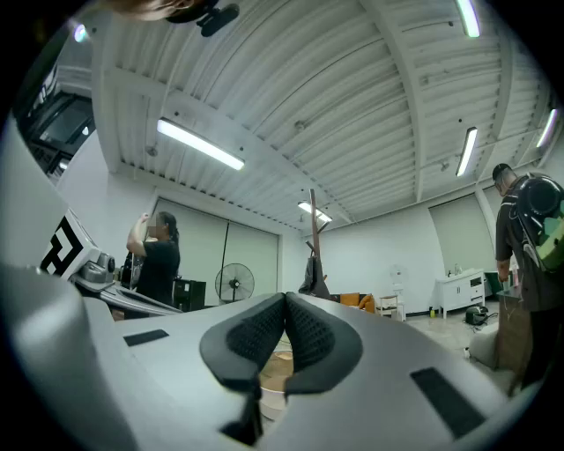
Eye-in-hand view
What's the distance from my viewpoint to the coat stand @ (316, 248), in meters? About 0.822 meters
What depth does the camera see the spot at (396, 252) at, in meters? About 3.312 meters
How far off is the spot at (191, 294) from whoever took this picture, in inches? About 81.7 inches
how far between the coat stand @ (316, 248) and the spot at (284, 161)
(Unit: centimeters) About 208.3 centimeters
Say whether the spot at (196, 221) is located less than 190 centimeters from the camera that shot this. Nope
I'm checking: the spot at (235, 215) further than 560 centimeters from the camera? Nope
